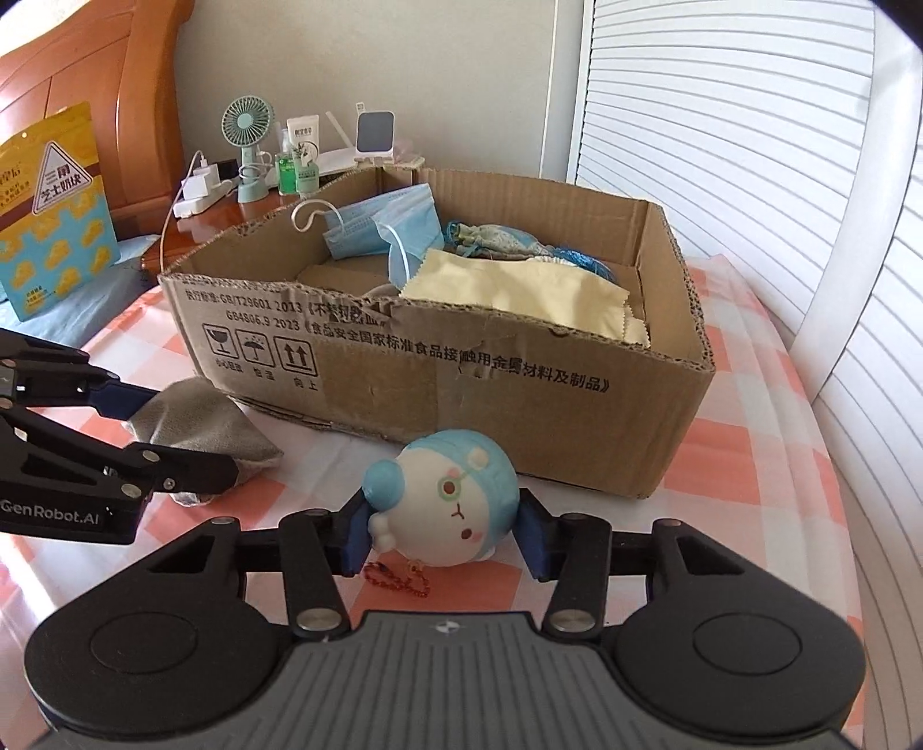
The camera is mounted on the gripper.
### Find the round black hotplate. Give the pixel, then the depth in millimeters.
This photo doesn't show any round black hotplate.

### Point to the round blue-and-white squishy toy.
<445, 502>

